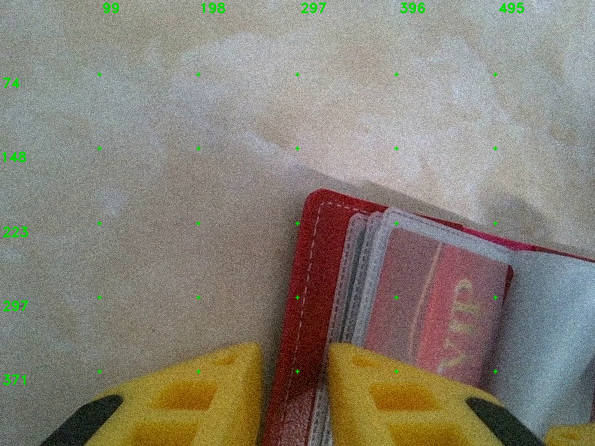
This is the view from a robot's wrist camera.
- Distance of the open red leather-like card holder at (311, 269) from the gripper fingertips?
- Approximately 0.024 m
